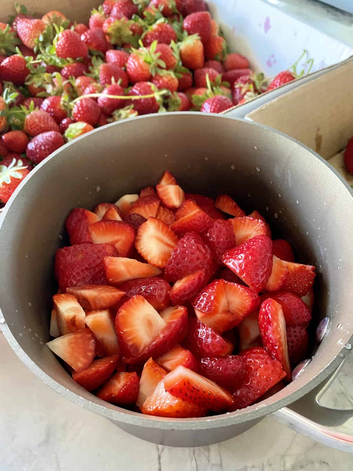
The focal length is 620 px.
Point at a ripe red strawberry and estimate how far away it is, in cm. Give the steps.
Position in the image: (274, 333)
Opposite edges: (266, 300), (286, 380)
Size in pixels = √((286 - 266)² + (380 - 300)²) = 82 px
True size ≈ 4.3 cm
Depth = focal length · true size / size in pixels = 620 · 4.3 / 82 = 32.5 cm
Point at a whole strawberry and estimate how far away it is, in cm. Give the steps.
Position in the image: (43, 145)
Opposite edges: (27, 156), (61, 134)
Size in pixels = √((61 - 27)² + (156 - 134)²) = 40 px
True size ≈ 2.9 cm
Depth = focal length · true size / size in pixels = 620 · 2.9 / 40 = 45.0 cm
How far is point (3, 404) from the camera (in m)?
0.38
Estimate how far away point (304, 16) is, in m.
0.54
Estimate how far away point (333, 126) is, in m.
0.48
